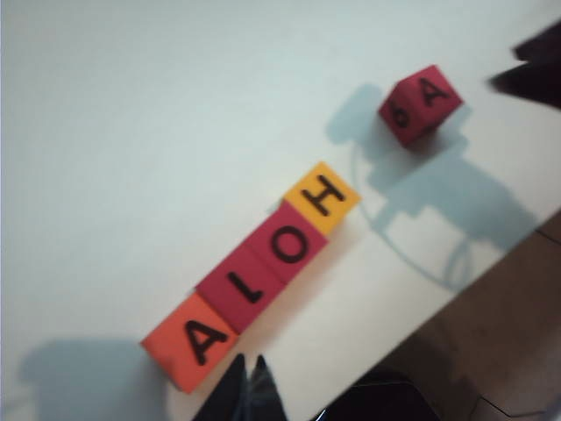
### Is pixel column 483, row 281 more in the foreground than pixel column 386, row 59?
No

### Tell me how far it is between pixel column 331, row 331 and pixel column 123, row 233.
About 20.4 cm

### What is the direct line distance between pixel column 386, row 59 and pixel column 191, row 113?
About 23.4 cm

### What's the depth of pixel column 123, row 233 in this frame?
About 35.4 cm

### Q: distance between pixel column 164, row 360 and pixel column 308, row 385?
About 12.5 cm

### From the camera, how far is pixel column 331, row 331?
About 35.3 cm

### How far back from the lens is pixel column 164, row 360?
About 27.9 cm

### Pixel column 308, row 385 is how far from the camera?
About 33.5 cm

